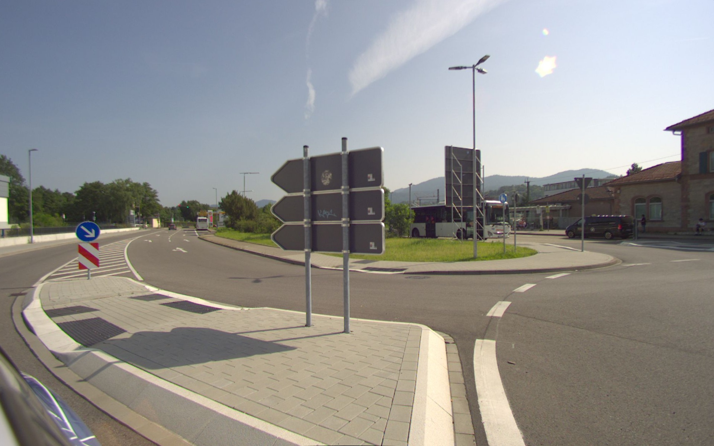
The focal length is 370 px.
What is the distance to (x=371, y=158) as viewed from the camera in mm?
4675

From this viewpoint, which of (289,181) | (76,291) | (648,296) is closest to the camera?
(289,181)

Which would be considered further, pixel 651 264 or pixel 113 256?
pixel 113 256

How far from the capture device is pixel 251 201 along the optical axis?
6165cm

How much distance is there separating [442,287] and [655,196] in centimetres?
3315

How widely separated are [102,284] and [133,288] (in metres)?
1.40

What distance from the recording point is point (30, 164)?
3265 centimetres

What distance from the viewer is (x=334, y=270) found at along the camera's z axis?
15.0 meters

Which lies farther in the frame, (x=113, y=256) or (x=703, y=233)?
(x=703, y=233)

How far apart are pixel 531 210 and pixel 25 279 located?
2002 inches

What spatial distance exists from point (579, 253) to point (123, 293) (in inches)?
780

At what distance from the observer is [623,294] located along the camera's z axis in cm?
862

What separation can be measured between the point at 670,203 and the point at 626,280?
2840 centimetres

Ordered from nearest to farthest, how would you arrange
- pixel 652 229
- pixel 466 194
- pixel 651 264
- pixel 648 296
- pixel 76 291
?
pixel 648 296 → pixel 76 291 → pixel 651 264 → pixel 466 194 → pixel 652 229

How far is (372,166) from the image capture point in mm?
4717

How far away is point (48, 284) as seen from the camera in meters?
10.5

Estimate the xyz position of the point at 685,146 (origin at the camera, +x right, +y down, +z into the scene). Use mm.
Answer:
(27047, -5904, 30004)

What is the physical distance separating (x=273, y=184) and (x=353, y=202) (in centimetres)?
153

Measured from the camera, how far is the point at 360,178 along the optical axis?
4820 millimetres

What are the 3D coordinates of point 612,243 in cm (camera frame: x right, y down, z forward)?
(1929, 155, 2743)

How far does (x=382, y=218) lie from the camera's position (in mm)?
4665

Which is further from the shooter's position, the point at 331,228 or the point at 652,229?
the point at 652,229

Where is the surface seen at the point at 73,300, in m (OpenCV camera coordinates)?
(-6.00, 1.65, 8.01)
